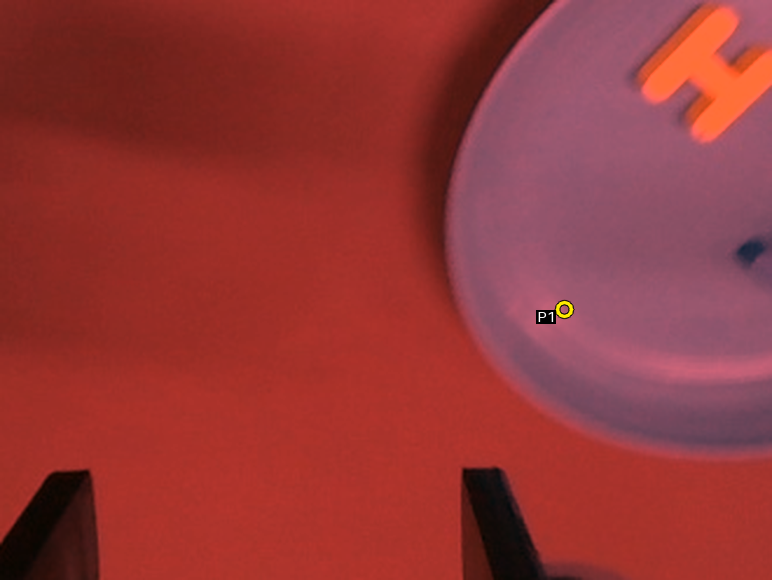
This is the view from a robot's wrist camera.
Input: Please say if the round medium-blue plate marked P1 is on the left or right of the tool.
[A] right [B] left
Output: [A]
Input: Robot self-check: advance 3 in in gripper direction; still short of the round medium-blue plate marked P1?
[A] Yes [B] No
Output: [A]
